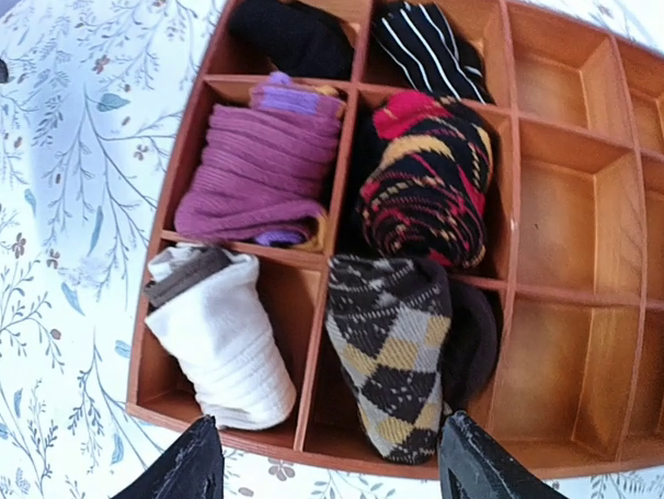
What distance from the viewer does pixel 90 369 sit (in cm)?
20.6

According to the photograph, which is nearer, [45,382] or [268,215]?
[268,215]

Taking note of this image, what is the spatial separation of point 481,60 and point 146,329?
25.2 centimetres

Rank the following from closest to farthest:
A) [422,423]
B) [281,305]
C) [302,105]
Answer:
[422,423]
[302,105]
[281,305]

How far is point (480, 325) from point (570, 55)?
20.8cm

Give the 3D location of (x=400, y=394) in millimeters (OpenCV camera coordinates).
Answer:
(26, 55, 135)

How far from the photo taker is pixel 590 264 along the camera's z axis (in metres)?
0.194

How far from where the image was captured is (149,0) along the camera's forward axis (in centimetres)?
25.4

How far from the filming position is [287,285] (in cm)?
19.9

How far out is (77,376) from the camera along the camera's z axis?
205mm

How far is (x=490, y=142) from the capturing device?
183mm

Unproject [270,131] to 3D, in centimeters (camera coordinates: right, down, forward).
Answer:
(-2.7, -5.2, 15.8)

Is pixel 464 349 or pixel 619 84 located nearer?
pixel 464 349

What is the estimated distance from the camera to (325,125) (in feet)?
0.543

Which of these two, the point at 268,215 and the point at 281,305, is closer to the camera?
the point at 268,215

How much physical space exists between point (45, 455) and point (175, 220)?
0.750 feet

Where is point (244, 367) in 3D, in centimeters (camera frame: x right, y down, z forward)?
(-3.8, 5.2, 15.7)

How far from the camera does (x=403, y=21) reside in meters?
0.182

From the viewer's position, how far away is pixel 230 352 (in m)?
0.156

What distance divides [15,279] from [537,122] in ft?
1.215

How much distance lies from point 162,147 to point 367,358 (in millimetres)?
191

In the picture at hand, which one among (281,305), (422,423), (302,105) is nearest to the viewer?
(422,423)

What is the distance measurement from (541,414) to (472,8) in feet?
0.826
